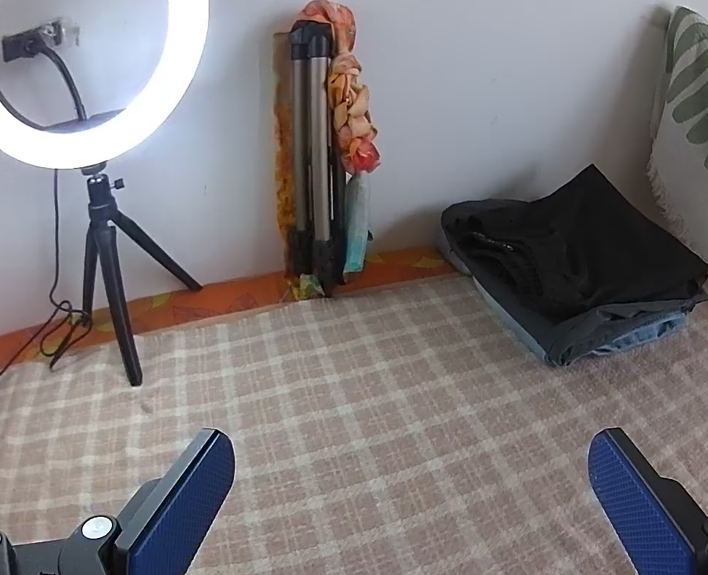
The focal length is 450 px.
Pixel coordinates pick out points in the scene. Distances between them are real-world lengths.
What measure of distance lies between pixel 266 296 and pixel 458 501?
0.332 meters

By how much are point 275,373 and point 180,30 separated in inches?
12.62

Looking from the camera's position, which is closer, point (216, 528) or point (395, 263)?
point (216, 528)

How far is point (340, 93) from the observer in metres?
0.417

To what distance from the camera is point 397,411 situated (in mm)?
373

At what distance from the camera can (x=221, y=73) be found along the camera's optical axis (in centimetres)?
42.9

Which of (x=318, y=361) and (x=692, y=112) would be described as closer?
(x=318, y=361)

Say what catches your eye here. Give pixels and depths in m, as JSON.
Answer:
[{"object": "orange scarf", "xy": [352, 111], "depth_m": 0.425}, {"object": "small tripod", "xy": [103, 208], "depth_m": 0.399}, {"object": "cover", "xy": [384, 441], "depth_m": 0.345}]

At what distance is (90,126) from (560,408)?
50.3 centimetres

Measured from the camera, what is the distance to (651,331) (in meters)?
0.420

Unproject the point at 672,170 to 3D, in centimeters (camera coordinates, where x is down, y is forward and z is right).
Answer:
(-19.3, 55.4, 49.1)

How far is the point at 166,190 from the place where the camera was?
48.0 cm

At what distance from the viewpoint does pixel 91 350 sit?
449mm

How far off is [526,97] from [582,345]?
36.5 centimetres

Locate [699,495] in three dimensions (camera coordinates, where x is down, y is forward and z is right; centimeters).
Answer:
(17.2, 25.7, 28.1)

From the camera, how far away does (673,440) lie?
0.311m

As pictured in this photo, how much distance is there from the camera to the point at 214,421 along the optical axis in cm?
36.6

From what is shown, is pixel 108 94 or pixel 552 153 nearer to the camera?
pixel 108 94
